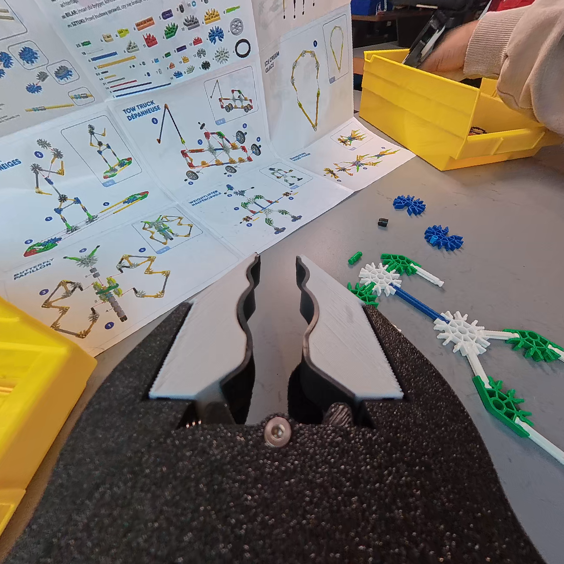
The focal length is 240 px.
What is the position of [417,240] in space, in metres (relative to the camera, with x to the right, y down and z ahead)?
(0.153, -0.047, 0.266)

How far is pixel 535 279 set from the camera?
23.1cm

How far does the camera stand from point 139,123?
0.29m

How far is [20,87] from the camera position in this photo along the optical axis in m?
0.21

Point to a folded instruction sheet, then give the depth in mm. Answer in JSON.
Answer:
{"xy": [152, 152], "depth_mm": 312}

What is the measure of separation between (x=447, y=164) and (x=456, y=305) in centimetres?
25.9

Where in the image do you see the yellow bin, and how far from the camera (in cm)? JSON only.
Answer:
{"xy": [427, 100], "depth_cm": 35.0}

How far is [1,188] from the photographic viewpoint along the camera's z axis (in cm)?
25.7

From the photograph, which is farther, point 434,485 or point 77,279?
point 77,279

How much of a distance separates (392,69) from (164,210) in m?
0.43

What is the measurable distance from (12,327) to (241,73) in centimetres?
34.8

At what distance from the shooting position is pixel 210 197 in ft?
1.04

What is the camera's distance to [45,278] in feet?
0.73

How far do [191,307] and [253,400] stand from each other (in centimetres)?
10.0

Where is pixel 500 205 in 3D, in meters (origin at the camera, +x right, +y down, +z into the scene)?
(0.285, -0.100, 0.309)

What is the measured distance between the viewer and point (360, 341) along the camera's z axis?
8.0 centimetres

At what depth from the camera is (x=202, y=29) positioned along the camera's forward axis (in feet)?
0.82

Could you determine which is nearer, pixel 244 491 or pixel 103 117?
pixel 244 491

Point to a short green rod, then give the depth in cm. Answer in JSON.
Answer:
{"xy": [354, 257], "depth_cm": 24.1}

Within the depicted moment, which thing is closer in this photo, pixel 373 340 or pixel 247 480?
pixel 247 480
